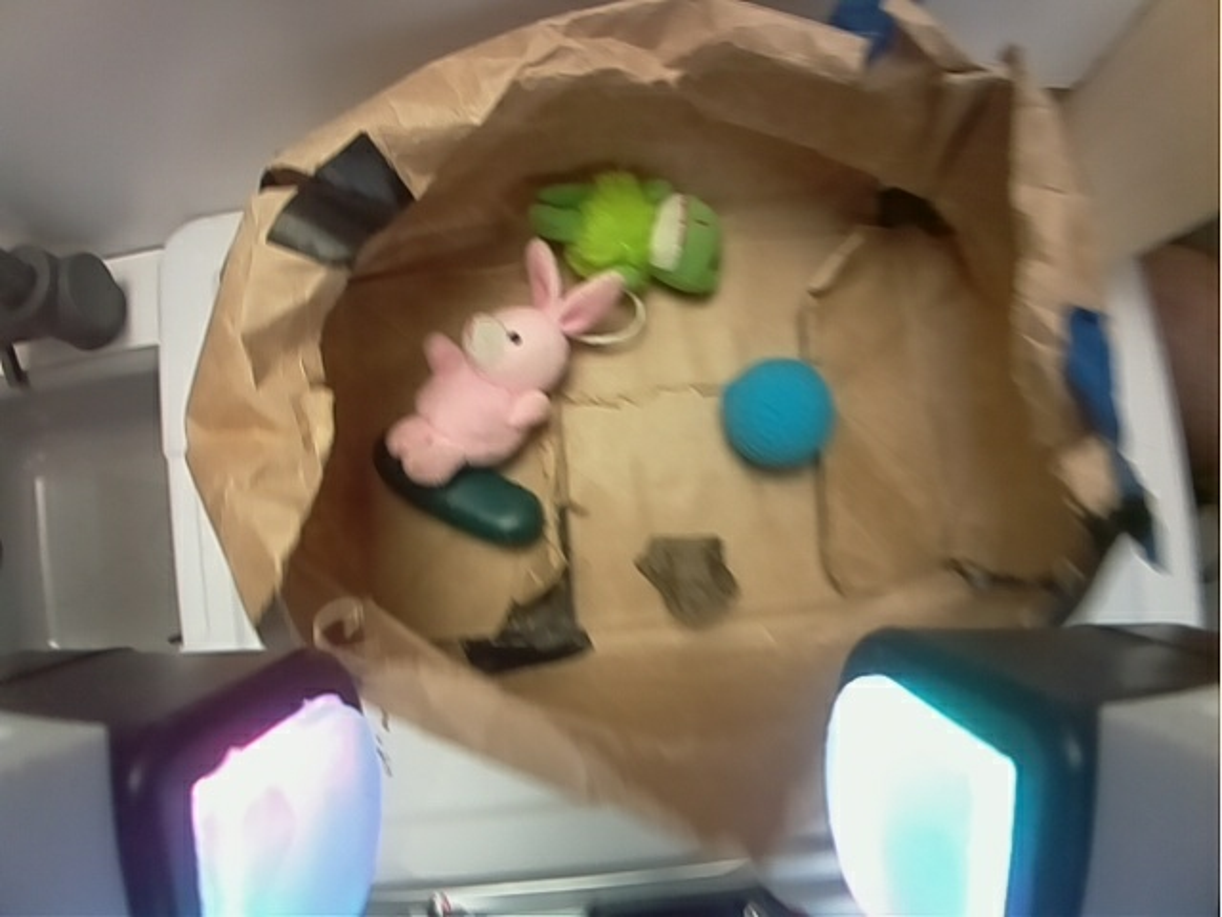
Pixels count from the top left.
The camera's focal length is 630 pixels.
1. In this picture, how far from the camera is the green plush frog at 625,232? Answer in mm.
239 mm
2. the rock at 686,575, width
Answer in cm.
3.1 cm
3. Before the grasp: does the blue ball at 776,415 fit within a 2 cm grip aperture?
no
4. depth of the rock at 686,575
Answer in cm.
23.0 cm
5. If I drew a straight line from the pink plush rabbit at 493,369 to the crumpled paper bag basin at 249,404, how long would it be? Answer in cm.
8.6 cm
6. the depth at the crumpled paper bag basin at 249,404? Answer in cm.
16.4 cm
